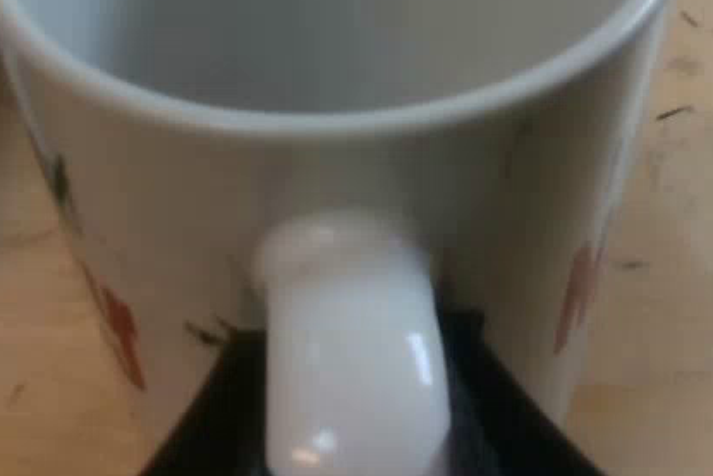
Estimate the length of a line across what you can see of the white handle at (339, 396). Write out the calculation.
Actual size ≈ 1.6 cm
Edges: (267, 401), (447, 391)
Size in the image = √((447 - 267)² + (401 - 391)²) = 180 px
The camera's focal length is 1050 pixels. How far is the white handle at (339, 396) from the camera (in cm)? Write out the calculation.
Distance = focal length · actual size / size in the image = 1050 · 1.6 / 180 = 9.3 cm
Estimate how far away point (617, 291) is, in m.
0.24
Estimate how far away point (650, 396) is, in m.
0.22
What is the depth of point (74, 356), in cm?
23.6
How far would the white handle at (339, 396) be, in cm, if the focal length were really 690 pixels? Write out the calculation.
Distance = focal length · actual size / size in the image = 690 · 1.6 / 180 = 6.1 cm
